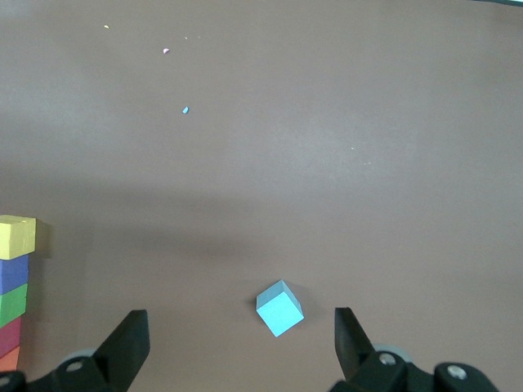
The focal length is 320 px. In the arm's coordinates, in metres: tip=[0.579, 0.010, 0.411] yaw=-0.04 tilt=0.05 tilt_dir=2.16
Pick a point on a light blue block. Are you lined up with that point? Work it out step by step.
Light blue block: pixel (279, 308)
Spot straight below the gripper: (262, 213)
Offset right in the picture ≈ 0.027 m
Offset up in the picture ≈ -0.152 m
Picture right, in the arm's axes = (cos(yaw), sin(yaw)) = (cos(-0.04), sin(-0.04)) = (0.999, -0.040)
Picture up, in the arm's axes = (-sin(yaw), cos(yaw)) = (0.040, 0.999)
Move = offset right * picture right + offset up * picture up = 0.027 * (0.999, -0.040) + (-0.152) * (0.040, 0.999) = (0.021, -0.153) m
Target = tip + move = (0.579, 0.010) + (0.021, -0.153) = (0.600, -0.143) m
Length of the move = sqrt(0.021^2 + (-0.153)^2) = 0.154 m
Lined up (within 0.02 m)? 0.154 >= 0.02, so no
